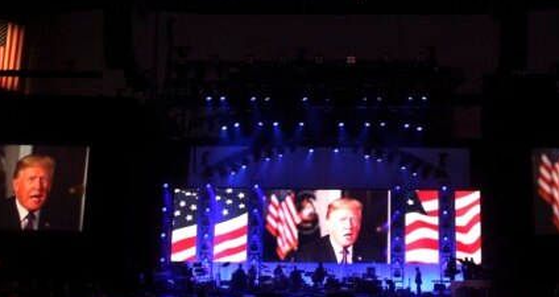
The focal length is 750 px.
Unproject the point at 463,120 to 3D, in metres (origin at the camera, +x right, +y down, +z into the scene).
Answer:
(5.29, -0.80, 21.47)

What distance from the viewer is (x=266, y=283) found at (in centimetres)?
1997

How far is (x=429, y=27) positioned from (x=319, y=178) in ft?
18.4

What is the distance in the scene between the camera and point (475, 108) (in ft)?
70.7

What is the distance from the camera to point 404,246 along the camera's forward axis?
20566mm

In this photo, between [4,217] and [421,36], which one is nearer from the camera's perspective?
[4,217]

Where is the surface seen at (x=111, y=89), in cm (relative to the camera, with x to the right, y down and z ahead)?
(-489, -172, 2252)

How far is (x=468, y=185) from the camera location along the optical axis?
21.1 m

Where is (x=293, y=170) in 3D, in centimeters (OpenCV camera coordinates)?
(41, 65, 2198)

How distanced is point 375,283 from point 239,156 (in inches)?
211

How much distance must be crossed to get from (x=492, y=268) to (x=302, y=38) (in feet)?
28.8

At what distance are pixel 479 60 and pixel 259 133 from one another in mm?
6835

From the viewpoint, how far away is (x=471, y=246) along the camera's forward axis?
66.4 feet

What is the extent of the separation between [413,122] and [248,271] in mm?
6080

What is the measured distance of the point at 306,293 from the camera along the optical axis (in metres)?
19.6

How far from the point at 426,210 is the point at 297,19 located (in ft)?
23.0

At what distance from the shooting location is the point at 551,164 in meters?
17.9

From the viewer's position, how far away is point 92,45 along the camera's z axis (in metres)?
22.7

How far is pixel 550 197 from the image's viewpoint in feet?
58.5
